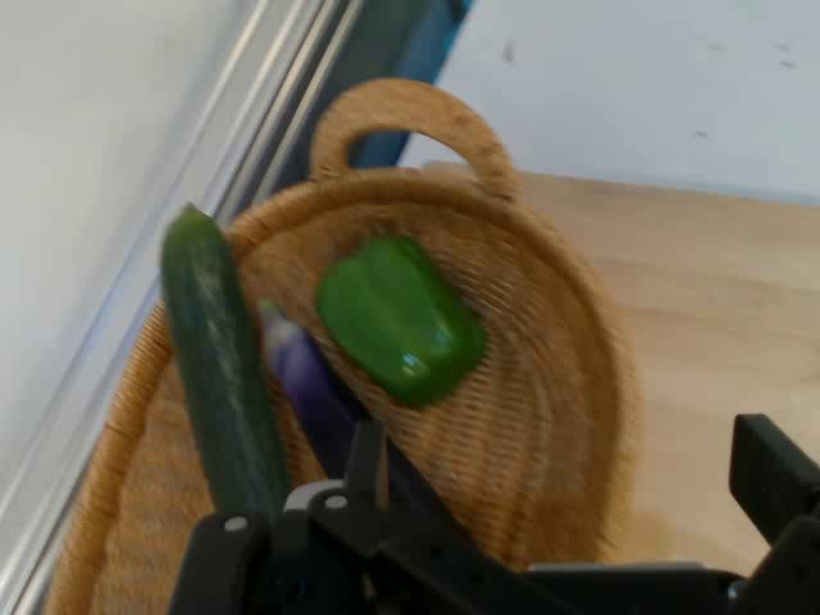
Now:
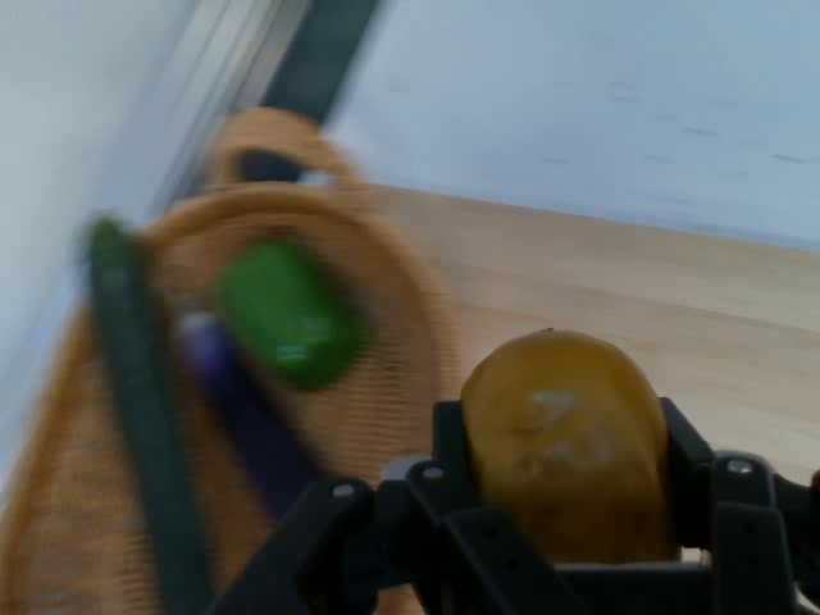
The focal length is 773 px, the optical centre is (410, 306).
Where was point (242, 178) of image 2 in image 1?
[349, 162]
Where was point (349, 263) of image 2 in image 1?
[470, 257]
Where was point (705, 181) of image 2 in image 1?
out of view
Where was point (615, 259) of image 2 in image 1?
[781, 244]
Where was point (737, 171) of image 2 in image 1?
out of view
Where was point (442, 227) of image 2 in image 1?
[565, 212]
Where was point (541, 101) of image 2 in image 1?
[671, 65]
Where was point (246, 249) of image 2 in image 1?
[348, 243]
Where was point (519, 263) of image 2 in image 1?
[663, 251]
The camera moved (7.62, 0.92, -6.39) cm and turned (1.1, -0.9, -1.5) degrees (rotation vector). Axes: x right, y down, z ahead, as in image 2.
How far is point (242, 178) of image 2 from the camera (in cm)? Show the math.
Same point in image 1: (349, 162)
Lens distortion: small
Corrected for the turn = (349, 162) rotated by (-1.1, 0.9, 1.5) degrees = (365, 176)
Parallax in x = 365 - 242 = 123 px
Pixels from centre = 365 - 410 = -45 px
Depth = (focal length * move right - pixels from centre * move ahead) / parallax = (773 * 7.62 - (-45) * (-6.39)) / 123 = (5890.26 - 287.55) / 123 = 5602.71 / 123 = 45.6 cm
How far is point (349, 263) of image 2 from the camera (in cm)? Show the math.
Same point in image 1: (470, 257)
Lens distortion: small
Corrected for the turn = (470, 257) rotated by (-1.1, 0.9, 1.5) degrees = (483, 274)
Parallax in x = 483 - 349 = 134 px
Pixels from centre = 483 - 410 = 73 px
Depth = (focal length * move right - pixels from centre * move ahead) / parallax = (773 * 7.62 - 73 * (-6.39)) / 134 = (5890.26 - (-466.47)) / 134 = 6356.73 / 134 = 47.4 cm
